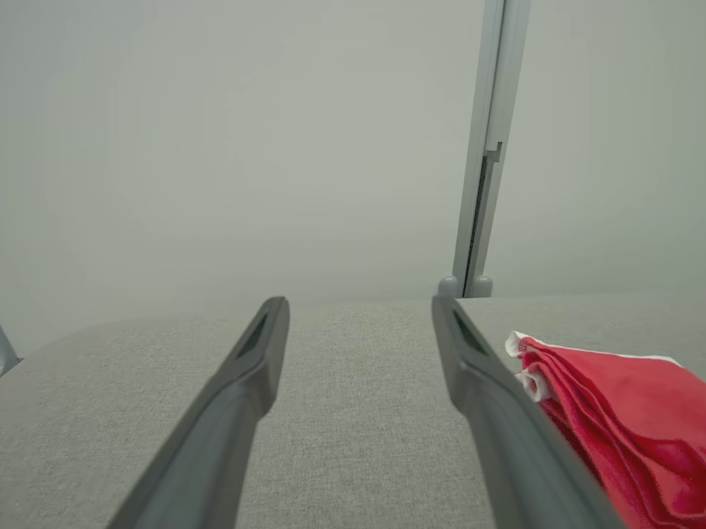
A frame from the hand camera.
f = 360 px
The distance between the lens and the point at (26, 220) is 0.679 m.
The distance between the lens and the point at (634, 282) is 0.769 m.
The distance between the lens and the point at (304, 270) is 0.740 m.
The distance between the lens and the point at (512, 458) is 0.060 m.
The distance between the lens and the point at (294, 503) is 0.196 m.
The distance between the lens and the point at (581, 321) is 0.358 m.
